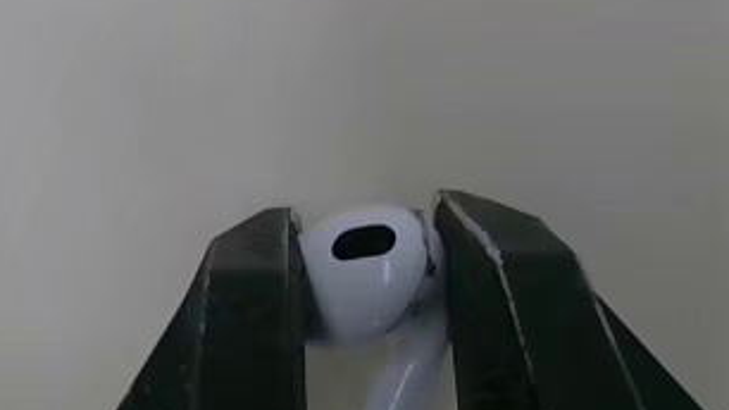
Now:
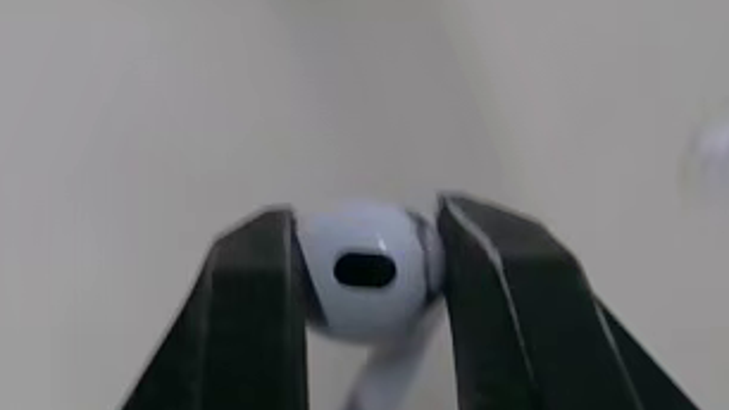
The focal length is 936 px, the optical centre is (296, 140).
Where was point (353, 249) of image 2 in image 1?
moved
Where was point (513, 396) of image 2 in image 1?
on the gripper
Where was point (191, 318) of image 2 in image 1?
on the gripper
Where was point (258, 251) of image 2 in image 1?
on the gripper
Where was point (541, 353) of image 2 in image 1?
on the gripper
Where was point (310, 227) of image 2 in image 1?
moved
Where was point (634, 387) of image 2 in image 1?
on the gripper
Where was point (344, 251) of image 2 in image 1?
moved
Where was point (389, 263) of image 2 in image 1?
moved
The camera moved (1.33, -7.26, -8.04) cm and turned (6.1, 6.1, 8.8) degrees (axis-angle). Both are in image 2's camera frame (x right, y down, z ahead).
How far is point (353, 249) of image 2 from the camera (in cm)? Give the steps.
Match in image 1: it moved, so can't triangulate
Depth ≈ 9.5 cm
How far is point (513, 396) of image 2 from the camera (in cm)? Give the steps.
Match in image 1: it moves with the camera, so can't triangulate
Depth ≈ 7.2 cm
